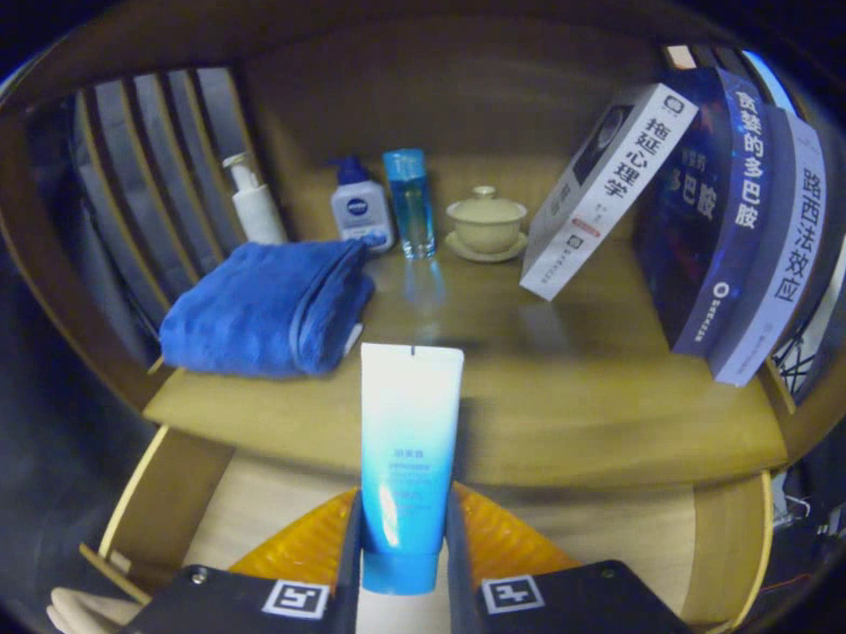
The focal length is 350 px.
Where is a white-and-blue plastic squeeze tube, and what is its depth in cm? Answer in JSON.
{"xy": [409, 464], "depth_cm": 12.0}
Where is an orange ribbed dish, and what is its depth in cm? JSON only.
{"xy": [311, 545], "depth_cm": 8.8}
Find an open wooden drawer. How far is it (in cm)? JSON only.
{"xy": [171, 496], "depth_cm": 25.7}
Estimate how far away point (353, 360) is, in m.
0.270
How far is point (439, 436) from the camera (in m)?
0.121
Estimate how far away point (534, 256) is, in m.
0.288
